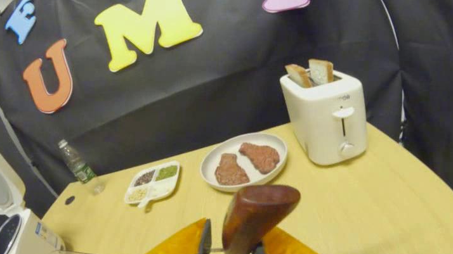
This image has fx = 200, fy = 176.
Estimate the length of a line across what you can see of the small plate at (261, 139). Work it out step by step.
Real span ~ 20.0 cm
Opposite edges: (201, 173), (287, 149)
Span in pixels = sqrt((287 - 201)**2 + (173 - 149)**2) = 89 px
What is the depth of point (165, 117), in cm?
67.2
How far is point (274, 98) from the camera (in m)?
0.652
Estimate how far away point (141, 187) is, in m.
0.494
